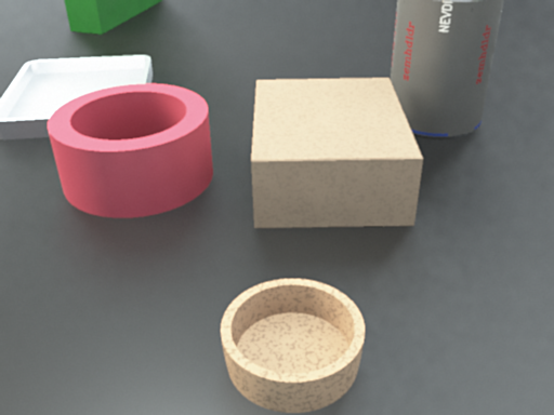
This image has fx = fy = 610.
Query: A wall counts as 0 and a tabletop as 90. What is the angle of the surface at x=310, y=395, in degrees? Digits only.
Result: 4
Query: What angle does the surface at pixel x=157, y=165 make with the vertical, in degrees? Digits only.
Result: 0
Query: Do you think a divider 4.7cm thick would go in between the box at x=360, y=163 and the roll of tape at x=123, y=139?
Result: No.
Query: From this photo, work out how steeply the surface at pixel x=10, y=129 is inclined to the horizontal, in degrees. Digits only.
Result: 90
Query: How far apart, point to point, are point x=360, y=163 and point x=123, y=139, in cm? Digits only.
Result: 19.3
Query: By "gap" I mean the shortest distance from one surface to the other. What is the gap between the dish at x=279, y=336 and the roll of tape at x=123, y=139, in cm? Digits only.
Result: 11.6
